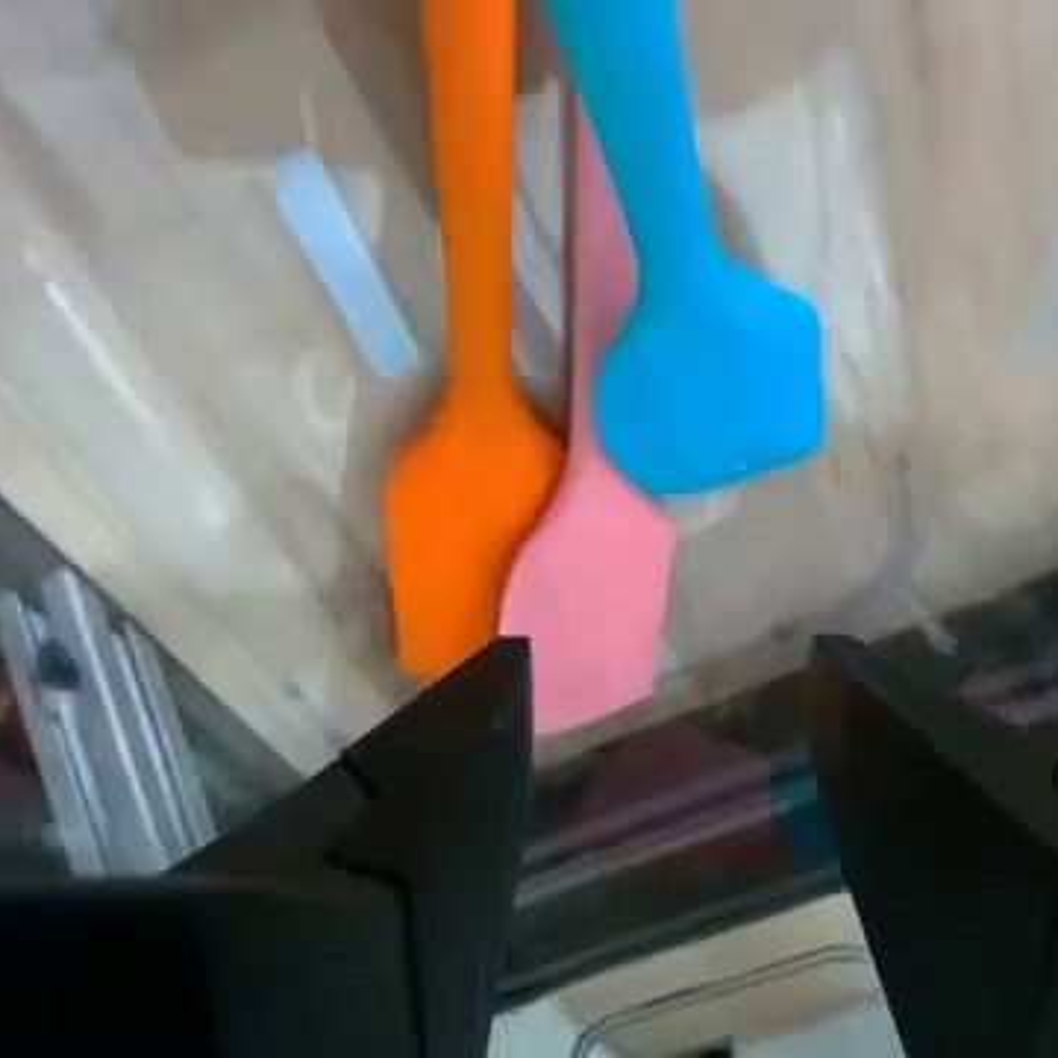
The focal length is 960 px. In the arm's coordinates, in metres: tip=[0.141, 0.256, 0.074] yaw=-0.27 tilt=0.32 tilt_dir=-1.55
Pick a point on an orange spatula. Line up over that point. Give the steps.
Orange spatula: at (459, 442)
Going straight down, the gripper lands at: (623, 384)
Error right in the picture ~ -0.029 m
Error up in the picture ~ -0.013 m
Picture right, in the arm's axes = (cos(yaw), sin(yaw)) = (cos(-0.27), sin(-0.27)) = (0.964, -0.267)
Picture up, in the arm's axes = (-sin(yaw), cos(yaw)) = (0.267, 0.964)
Move = error right * picture right + error up * picture up = -0.029 * (0.964, -0.267) + (-0.013) * (0.267, 0.964) = (-0.031, -0.005) m
New position = tip + move = (0.141, 0.256) + (-0.031, -0.005) = (0.110, 0.251) m
Length of the move = sqrt((-0.031)**2 + (-0.005)**2) = 0.031 m
Lined up to begin with (within 0.02 m)? 0.031 >= 0.02, so no
